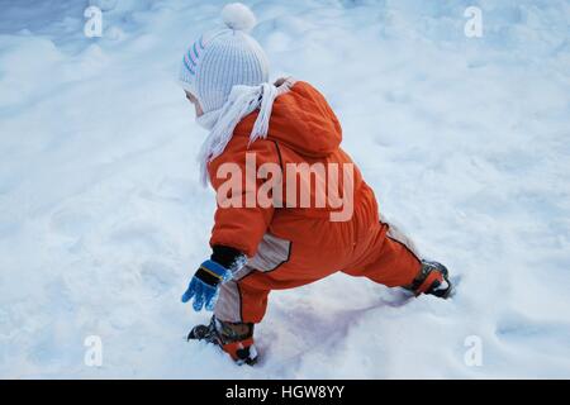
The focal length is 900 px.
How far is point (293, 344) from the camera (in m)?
2.178
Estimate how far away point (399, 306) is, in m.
2.253
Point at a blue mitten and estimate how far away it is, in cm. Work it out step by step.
Location: (207, 285)
Endpoints: (193, 306), (218, 263)
Size in pixels = sqrt((218 - 193)^2 + (306 - 263)^2) = 50 px
Actual size: about 10.3 cm
Distance = focal length * actual size / size in pixels = 900 * 10.3 / 50 = 185.4 cm
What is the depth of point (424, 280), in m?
2.256
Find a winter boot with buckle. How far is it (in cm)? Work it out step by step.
Location: (228, 339)
Endpoints: (196, 325), (256, 351)
Size in pixels = sqrt((256 - 196)^2 + (351 - 325)^2) = 65 px
Actual size: about 15.2 cm
Distance = focal length * actual size / size in pixels = 900 * 15.2 / 65 = 210.5 cm
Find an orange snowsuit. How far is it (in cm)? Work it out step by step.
Location: (294, 224)
Endpoints: (281, 95), (312, 280)
Size in pixels = sqrt((312 - 281)^2 + (280 - 95)^2) = 188 px
Actual size: about 42.3 cm
Distance = focal length * actual size / size in pixels = 900 * 42.3 / 188 = 202.5 cm
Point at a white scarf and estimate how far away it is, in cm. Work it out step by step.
Location: (233, 118)
Endpoints: (198, 157), (291, 79)
Size in pixels = sqrt((291 - 198)^2 + (157 - 79)^2) = 121 px
Actual size: about 26.6 cm
Distance = focal length * actual size / size in pixels = 900 * 26.6 / 121 = 197.9 cm
